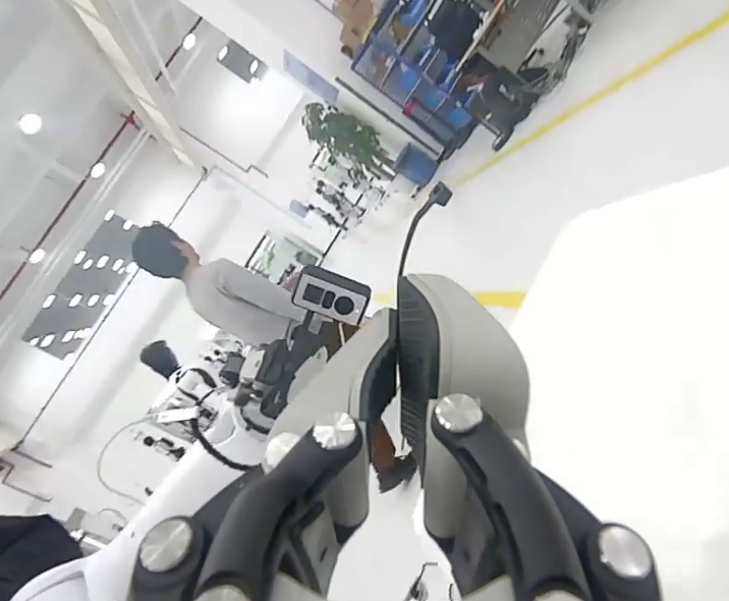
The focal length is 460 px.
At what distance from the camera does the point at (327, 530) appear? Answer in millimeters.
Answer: ~84 mm
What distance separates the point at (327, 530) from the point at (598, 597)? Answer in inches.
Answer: ~1.8 in
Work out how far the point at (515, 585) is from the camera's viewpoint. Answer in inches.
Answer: ~2.4 in
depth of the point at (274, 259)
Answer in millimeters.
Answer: ~7797 mm
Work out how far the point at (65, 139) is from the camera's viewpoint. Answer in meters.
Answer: ~6.307 m
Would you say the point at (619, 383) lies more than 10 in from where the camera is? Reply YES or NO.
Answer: YES
